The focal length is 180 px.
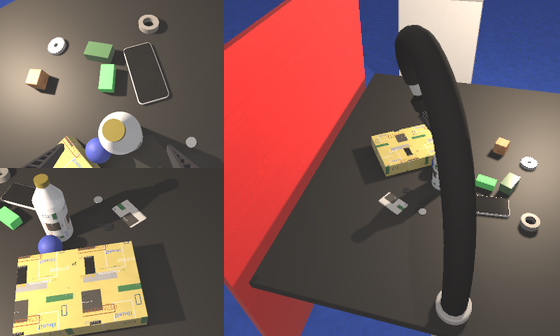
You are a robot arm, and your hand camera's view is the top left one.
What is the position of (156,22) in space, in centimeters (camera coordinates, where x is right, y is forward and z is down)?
(11.8, 45.1, -16.9)

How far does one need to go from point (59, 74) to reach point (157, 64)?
0.865 ft

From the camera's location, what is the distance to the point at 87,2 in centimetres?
55.4

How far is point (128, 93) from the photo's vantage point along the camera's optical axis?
41.8 cm

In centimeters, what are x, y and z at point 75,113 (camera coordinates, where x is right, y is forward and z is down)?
(-9.1, 42.7, 7.1)

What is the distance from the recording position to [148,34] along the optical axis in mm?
465

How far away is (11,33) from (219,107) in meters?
0.719

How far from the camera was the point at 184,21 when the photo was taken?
1.510 feet

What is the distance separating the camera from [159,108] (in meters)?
0.392

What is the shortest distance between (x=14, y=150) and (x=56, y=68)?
263mm

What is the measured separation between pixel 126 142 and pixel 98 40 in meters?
0.327

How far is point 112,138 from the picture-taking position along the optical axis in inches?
8.56

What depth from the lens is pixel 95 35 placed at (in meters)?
0.496

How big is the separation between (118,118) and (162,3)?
41.4cm

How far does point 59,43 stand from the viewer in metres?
0.497

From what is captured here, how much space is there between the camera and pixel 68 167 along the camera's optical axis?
33.8cm

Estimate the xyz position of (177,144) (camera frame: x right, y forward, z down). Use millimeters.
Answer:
(145, 356, 132)
